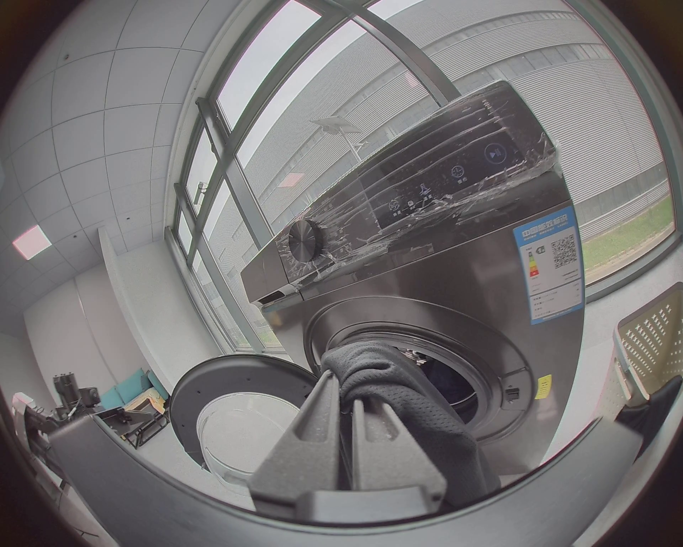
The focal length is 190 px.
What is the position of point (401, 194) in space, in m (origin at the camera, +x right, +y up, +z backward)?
(0.057, 0.077, -0.168)

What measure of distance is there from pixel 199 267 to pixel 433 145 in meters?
3.675

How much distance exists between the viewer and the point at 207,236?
2235mm

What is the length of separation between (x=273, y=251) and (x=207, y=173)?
2231 millimetres

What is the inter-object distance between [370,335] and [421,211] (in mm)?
196

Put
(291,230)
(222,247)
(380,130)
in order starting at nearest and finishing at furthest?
(291,230) < (380,130) < (222,247)

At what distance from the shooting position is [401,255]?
0.195m

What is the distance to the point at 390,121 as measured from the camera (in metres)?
0.728

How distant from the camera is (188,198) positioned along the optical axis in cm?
218.8

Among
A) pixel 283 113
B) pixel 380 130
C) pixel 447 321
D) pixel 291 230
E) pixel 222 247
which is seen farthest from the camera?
pixel 222 247

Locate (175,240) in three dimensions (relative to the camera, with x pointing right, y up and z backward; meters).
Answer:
(-3.400, 0.658, -2.929)

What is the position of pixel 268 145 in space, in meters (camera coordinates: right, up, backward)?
(-0.558, 0.956, -1.156)

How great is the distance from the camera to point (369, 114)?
30.05 inches

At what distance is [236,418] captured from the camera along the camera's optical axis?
304 mm

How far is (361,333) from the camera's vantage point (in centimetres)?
29.1

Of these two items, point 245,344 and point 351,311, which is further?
point 245,344

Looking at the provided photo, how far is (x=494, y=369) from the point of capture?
18.9cm

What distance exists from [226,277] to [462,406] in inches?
106.46

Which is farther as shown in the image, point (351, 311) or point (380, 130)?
point (380, 130)

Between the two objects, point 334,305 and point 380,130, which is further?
point 380,130

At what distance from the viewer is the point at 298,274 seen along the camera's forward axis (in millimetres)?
291

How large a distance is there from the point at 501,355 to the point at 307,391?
0.385 meters

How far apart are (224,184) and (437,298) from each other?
2.092 meters
